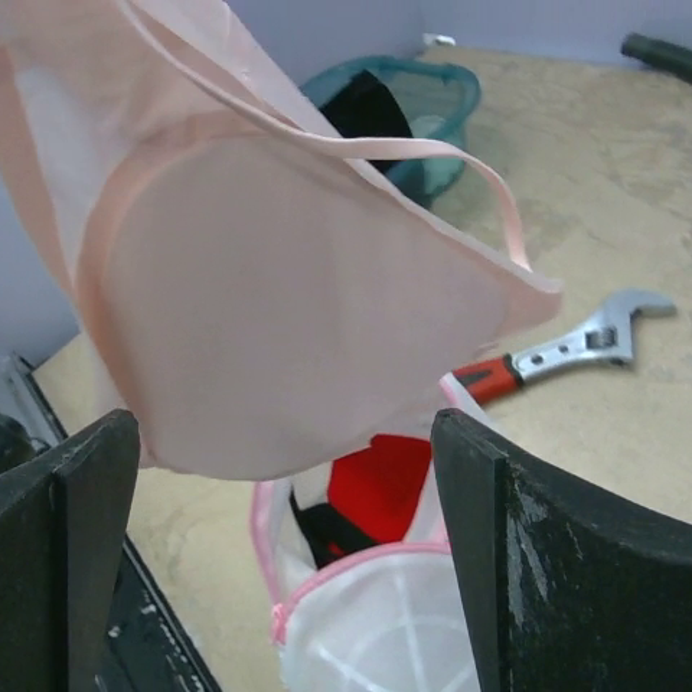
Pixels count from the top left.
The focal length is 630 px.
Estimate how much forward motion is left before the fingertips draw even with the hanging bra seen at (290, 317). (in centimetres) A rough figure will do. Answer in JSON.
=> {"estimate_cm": 6}
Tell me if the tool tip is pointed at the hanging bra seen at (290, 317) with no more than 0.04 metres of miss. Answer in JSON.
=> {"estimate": true}
